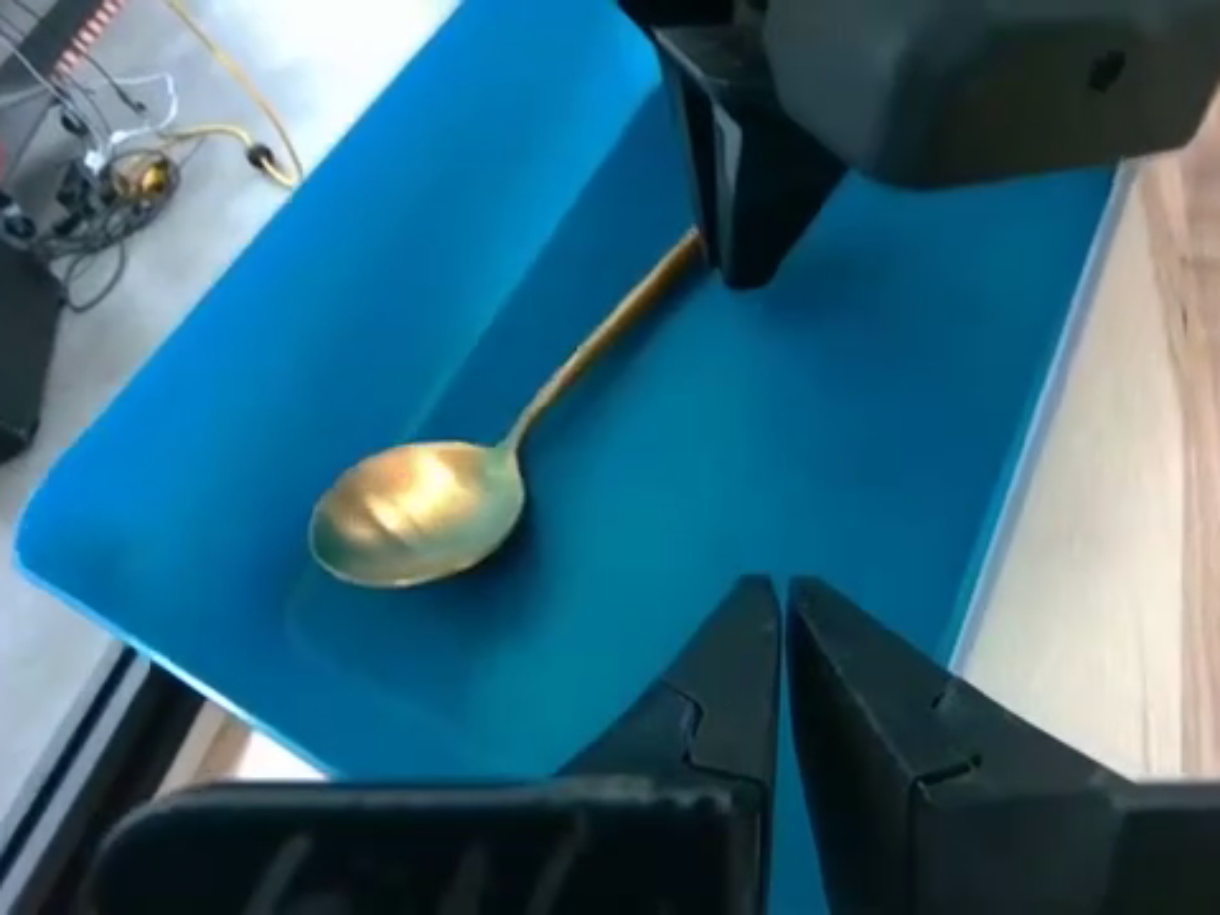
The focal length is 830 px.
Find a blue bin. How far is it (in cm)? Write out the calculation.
Pixel: (791, 435)
Edge pixels: (206, 299), (990, 562)
Size in pixels = √((990 − 206)² + (562 − 299)²) = 827 px
Actual size ≈ 19.4 cm
Distance = focal length × actual size ÷ size in pixels = 830 × 19.4 ÷ 827 = 19.5 cm
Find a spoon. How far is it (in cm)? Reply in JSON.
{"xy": [420, 509], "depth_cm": 20.6}
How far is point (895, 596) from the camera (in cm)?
17.7
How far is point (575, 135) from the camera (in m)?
0.274
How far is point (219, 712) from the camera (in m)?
0.214
